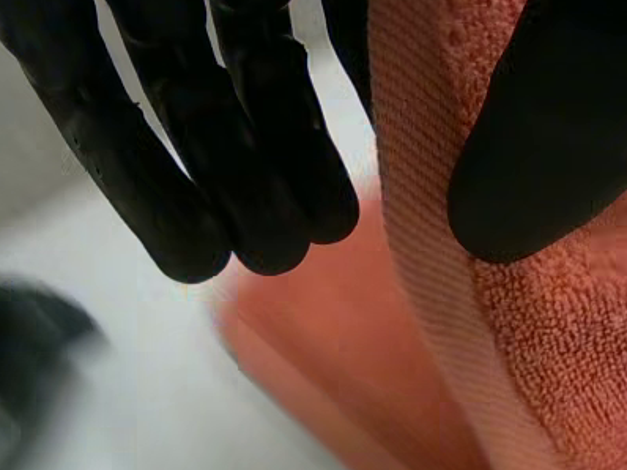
1. Which is nearer in depth, point (27, 123) or point (263, 344)?
A) point (27, 123)
B) point (263, 344)
B
2. Camera-to-point (330, 415) range?
A) 0.58 meters
B) 0.26 meters
C) 0.12 meters
D) 1.25 meters
B
3. Tell me the distance from the viewpoint to point (133, 270).
A) 2.39 meters
B) 1.35 meters
C) 0.76 meters
D) 0.43 meters
D
4. farther from camera: point (68, 253) or point (281, 439)?
A) point (281, 439)
B) point (68, 253)
B
5. What's the depth to point (339, 445)?
A) 0.25 meters
B) 0.14 meters
A
